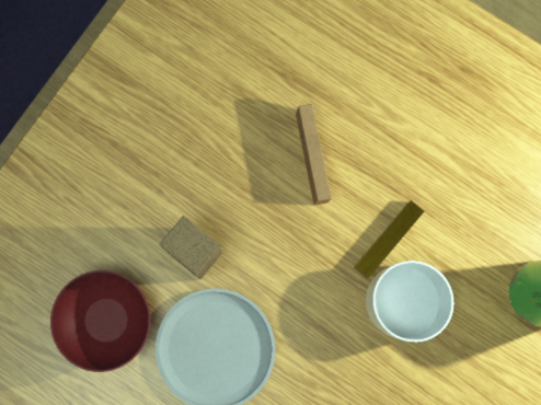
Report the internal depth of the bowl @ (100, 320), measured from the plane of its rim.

4 centimetres.

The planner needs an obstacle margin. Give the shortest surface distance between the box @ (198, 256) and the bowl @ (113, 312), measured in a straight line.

5 centimetres.

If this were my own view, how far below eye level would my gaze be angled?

82°.

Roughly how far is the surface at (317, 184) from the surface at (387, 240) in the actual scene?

10 centimetres.

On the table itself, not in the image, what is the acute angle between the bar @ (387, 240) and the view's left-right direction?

50°.

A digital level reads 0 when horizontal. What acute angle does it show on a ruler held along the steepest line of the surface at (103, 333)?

0°.

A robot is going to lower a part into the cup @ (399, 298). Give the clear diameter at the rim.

8 centimetres.

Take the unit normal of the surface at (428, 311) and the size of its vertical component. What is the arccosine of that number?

0°.

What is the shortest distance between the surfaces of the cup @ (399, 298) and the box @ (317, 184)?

10 centimetres.

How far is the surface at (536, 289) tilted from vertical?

0°.

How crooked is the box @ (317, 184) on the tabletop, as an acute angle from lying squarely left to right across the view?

79°.

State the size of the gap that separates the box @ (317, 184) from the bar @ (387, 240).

7 centimetres.

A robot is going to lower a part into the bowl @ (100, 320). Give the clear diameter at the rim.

10 centimetres.

